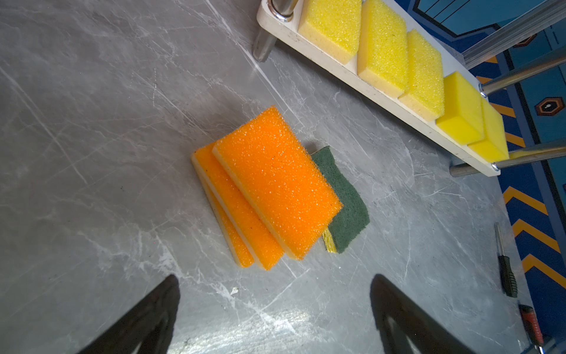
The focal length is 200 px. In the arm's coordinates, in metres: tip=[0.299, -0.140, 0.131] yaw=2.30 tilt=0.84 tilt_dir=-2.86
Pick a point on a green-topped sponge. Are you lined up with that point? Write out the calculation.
Green-topped sponge: pixel (348, 223)
Going straight down, the gripper lands at: (221, 259)
Offset right in the image ≈ 0.149 m
Offset up in the image ≈ 0.035 m
Image right, in the arm's axes = (cos(yaw), sin(yaw)) = (cos(2.30), sin(2.30)) = (-0.666, 0.746)
Image up, in the arm's axes = (-sin(yaw), cos(yaw)) = (-0.746, -0.666)
Move = offset right × image right + offset up × image up = 0.149 × (-0.666, 0.746) + 0.035 × (-0.746, -0.666) = (-0.125, 0.088) m
New position = tip + move = (0.299, -0.140) + (-0.125, 0.088) = (0.174, -0.052) m
Length of the move = √((-0.125)² + 0.088²) = 0.153 m
Lined up (within 0.02 m)? 0.153 ≥ 0.02, so no
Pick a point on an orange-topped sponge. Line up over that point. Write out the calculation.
Orange-topped sponge: pixel (270, 166)
Going straight down, the gripper lands at: (221, 259)
Offset right in the image ≈ 0.023 m
Offset up in the image ≈ 0.076 m
Image right, in the arm's axes = (cos(yaw), sin(yaw)) = (cos(2.30), sin(2.30)) = (-0.666, 0.746)
Image up, in the arm's axes = (-sin(yaw), cos(yaw)) = (-0.746, -0.666)
Move = offset right × image right + offset up × image up = 0.023 × (-0.666, 0.746) + 0.076 × (-0.746, -0.666) = (-0.072, -0.033) m
New position = tip + move = (0.299, -0.140) + (-0.072, -0.033) = (0.227, -0.173) m
Length of the move = √((-0.072)² + (-0.033)²) = 0.079 m
Lined up before moving (within 0.02 m)? 0.079 ≥ 0.02, so no
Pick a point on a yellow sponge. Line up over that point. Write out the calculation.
Yellow sponge: pixel (423, 97)
Going straight down, the gripper lands at: (221, 259)
Offset right in the image ≈ 0.237 m
Offset up in the image ≈ 0.186 m
Image right, in the arm's axes = (cos(yaw), sin(yaw)) = (cos(2.30), sin(2.30)) = (-0.666, 0.746)
Image up, in the arm's axes = (-sin(yaw), cos(yaw)) = (-0.746, -0.666)
Move = offset right × image right + offset up × image up = 0.237 × (-0.666, 0.746) + 0.186 × (-0.746, -0.666) = (-0.297, 0.053) m
New position = tip + move = (0.299, -0.140) + (-0.297, 0.053) = (0.002, -0.087) m
Length of the move = √((-0.297)² + 0.053²) = 0.302 m
Lined up before moving (within 0.02 m)? 0.302 ≥ 0.02, so no
